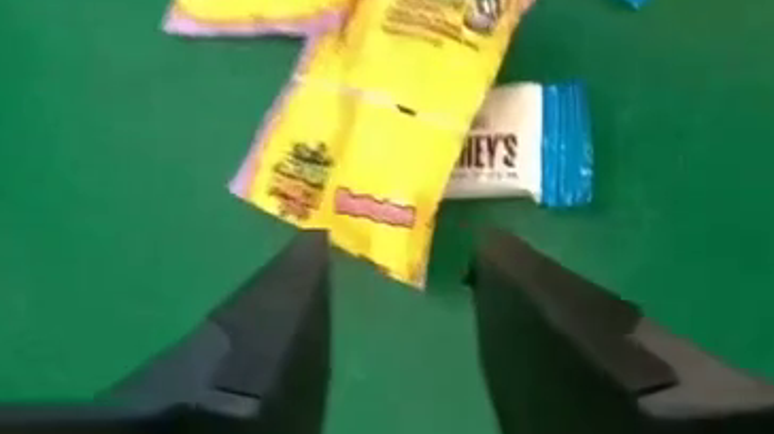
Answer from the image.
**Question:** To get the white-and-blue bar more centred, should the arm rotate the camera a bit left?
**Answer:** no

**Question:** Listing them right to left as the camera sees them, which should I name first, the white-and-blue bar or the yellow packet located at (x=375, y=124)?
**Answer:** the white-and-blue bar

